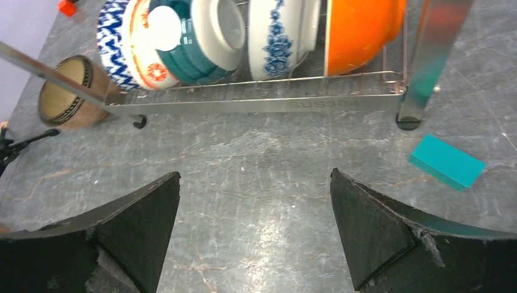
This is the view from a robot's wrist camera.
| lateral move to align with the orange bowl at pixel x=365, y=21 | Right 0.081 m |
| the teal block at pixel x=455, y=167 side relative to gripper (left/right) | Right |
| tool tip to the blue-and-white bowl at pixel x=112, y=39 | 0.252 m |
| the teal block at pixel x=455, y=167 approach depth from the fingertips | 0.046 m |
| depth to the orange bowl at pixel x=365, y=21 | 0.193 m |
